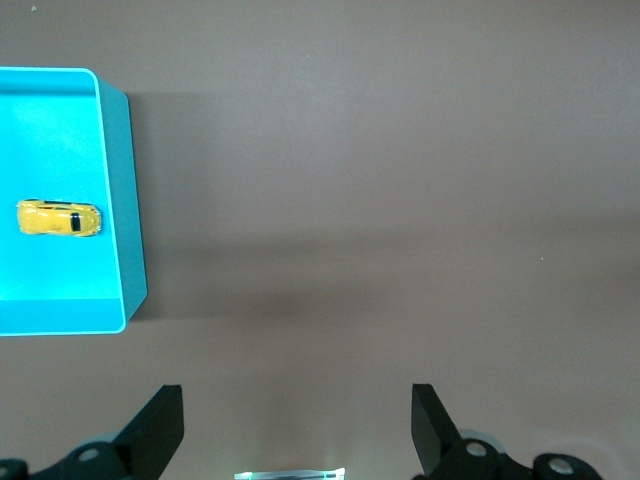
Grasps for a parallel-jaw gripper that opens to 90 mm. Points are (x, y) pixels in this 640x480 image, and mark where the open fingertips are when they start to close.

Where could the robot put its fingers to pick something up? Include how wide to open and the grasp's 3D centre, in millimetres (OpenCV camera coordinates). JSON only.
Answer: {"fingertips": [[63, 194], [66, 237]], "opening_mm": 62, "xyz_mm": [-369, -40, 550]}

